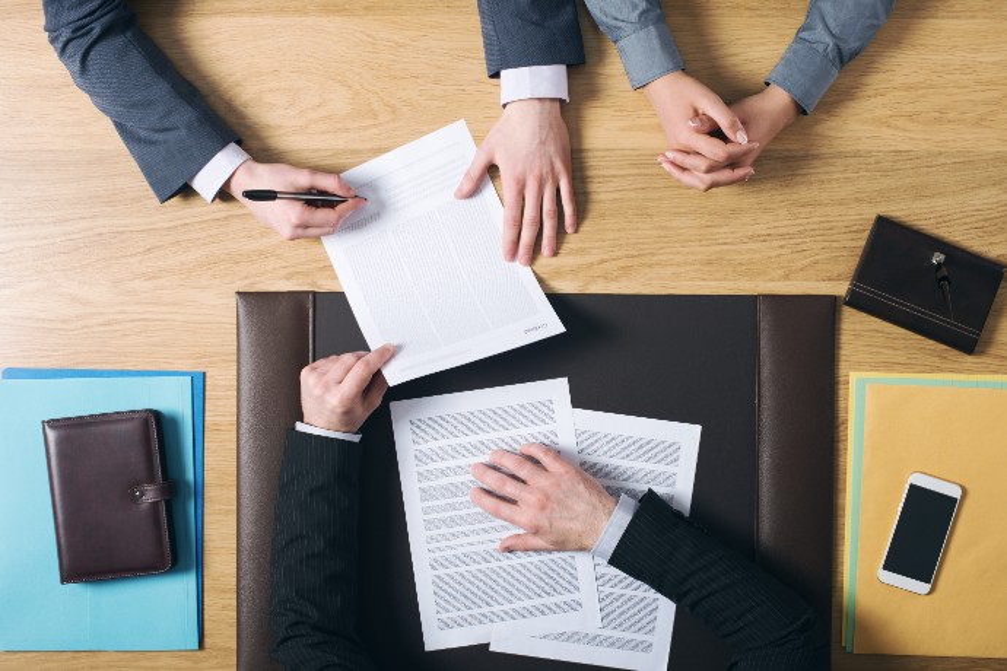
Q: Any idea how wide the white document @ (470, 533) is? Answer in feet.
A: Looks like 0.7 feet.
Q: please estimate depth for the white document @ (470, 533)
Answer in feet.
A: 4.5 feet or so.
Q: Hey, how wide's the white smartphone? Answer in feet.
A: About 0.2 feet, judging by the image.
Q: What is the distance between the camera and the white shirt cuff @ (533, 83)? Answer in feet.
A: I'd estimate 4.4 feet.
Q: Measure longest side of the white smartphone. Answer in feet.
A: It measures roughly 0.4 feet.
